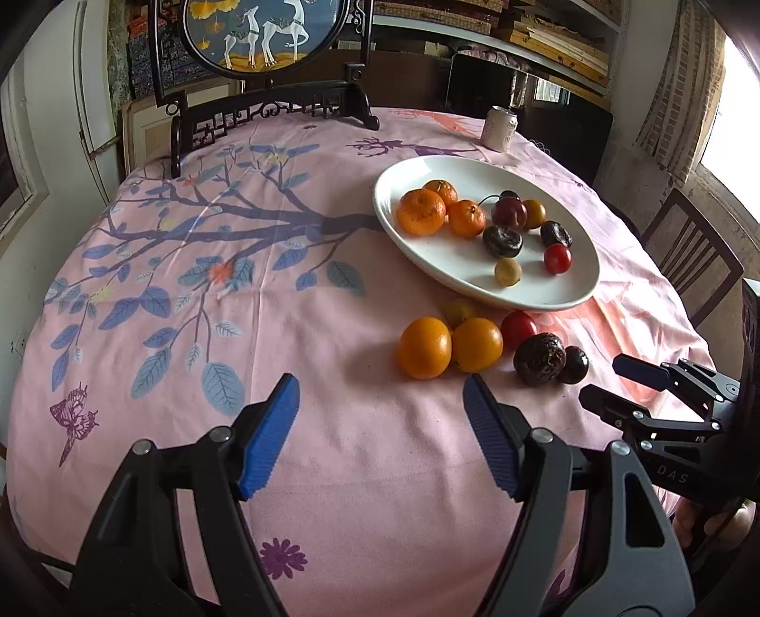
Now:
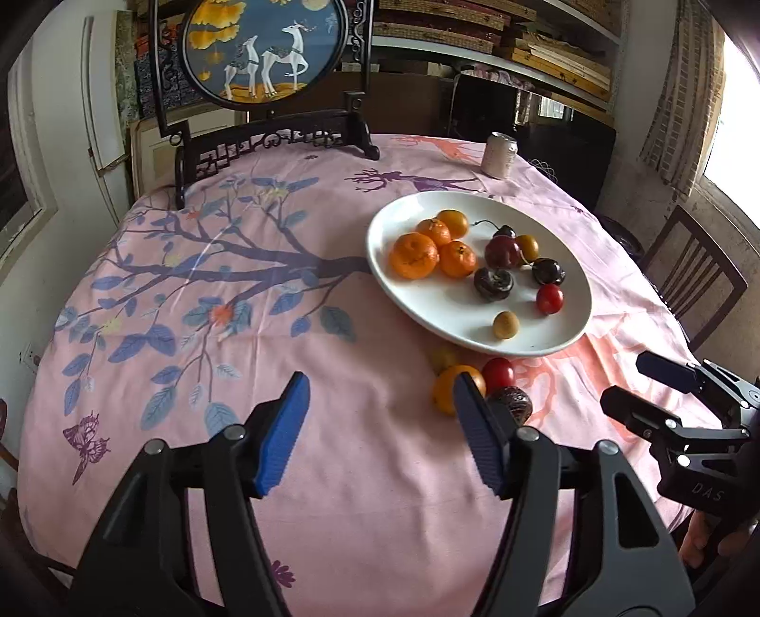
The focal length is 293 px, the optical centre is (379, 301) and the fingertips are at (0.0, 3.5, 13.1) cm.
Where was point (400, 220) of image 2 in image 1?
[406, 181]
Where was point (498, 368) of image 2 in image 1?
[518, 321]
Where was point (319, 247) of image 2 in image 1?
[323, 206]
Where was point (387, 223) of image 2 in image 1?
[392, 182]
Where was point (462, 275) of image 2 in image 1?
[472, 235]
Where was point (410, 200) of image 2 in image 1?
[416, 161]
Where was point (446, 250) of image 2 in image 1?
[455, 208]
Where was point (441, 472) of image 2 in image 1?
[463, 431]
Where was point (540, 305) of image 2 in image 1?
[548, 265]
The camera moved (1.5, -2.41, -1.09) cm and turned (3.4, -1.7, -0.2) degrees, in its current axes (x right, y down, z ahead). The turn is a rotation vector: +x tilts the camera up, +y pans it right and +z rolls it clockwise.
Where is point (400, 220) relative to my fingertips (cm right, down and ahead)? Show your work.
In image 1: (406, 181)
Lens distortion: too large to triangulate
Depth ≈ 33.0 cm
Right of the camera ≈ 2.4 cm
Down from the camera ≈ -9.4 cm
From the fingertips = (right, down, depth) - fingertips = (2.4, -9.4, 33.0) - (0.0, 3.5, 13.1) = (2.4, -12.9, 19.9) cm
Between the fingers? no
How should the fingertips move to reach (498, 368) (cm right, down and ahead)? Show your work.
In image 1: (518, 321)
Lens distortion: too large to triangulate
Depth ≈ 20.4 cm
Right of the camera ≈ 8.9 cm
Down from the camera ≈ 5.1 cm
From the fingertips = (right, down, depth) - fingertips = (8.9, 5.1, 20.4) - (0.0, 3.5, 13.1) = (8.9, 1.6, 7.3) cm
Between the fingers? no
